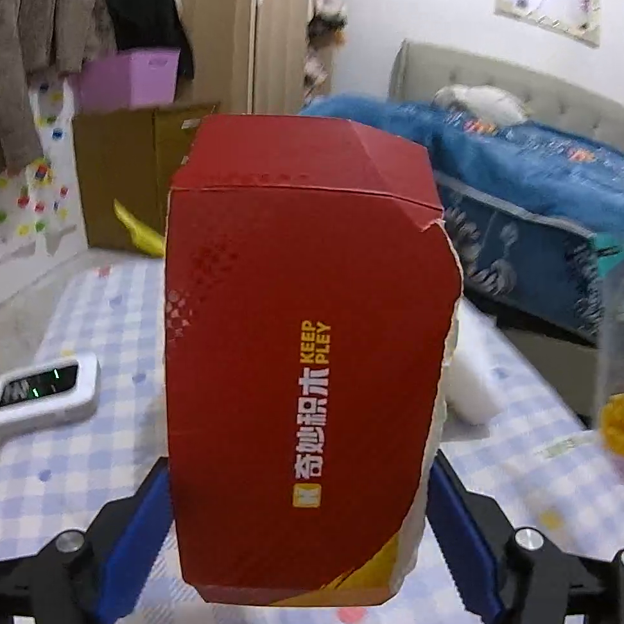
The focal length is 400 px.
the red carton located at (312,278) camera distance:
0.093 m
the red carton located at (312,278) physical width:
0.071 m
